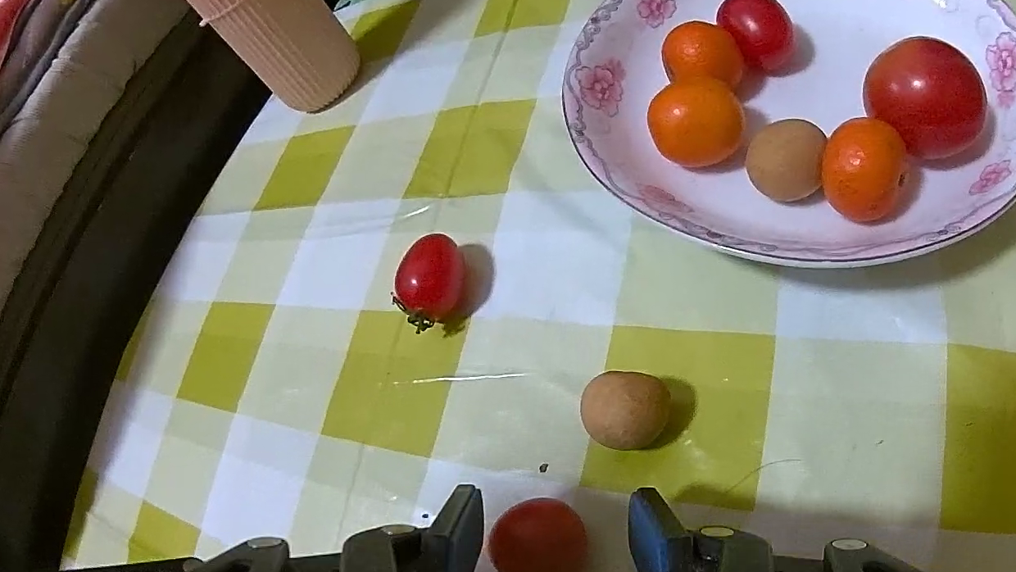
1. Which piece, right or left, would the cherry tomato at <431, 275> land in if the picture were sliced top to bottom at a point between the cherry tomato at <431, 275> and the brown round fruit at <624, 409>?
left
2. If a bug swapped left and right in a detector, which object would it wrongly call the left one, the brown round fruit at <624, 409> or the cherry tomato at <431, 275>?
the brown round fruit
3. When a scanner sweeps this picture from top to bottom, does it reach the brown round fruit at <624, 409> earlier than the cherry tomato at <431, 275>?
no
